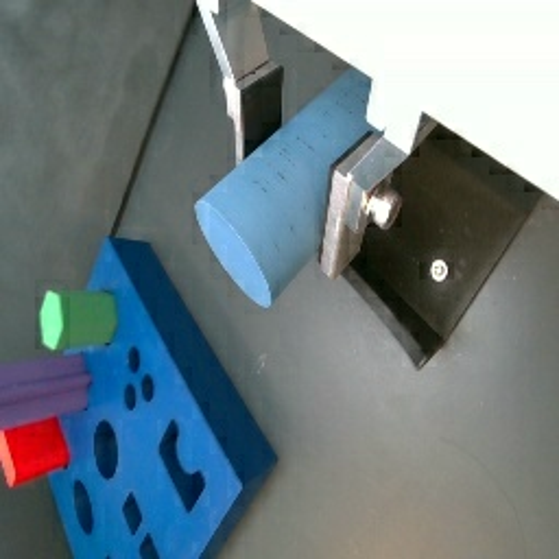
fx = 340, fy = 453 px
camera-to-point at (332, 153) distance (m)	0.145
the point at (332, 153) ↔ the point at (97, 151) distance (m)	0.328
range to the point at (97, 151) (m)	0.377
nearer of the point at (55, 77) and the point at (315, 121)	point at (315, 121)
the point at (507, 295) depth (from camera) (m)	0.200
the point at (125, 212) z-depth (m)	0.406
